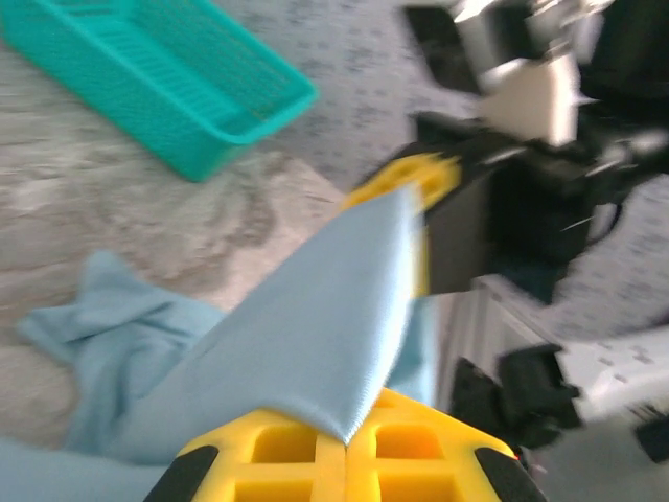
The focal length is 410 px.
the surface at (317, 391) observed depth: 7.7 centimetres
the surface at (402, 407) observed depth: 7.7 centimetres
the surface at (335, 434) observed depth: 6.7 centimetres
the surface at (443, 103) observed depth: 61.7 centimetres
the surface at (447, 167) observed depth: 17.3 centimetres
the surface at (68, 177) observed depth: 41.3 centimetres
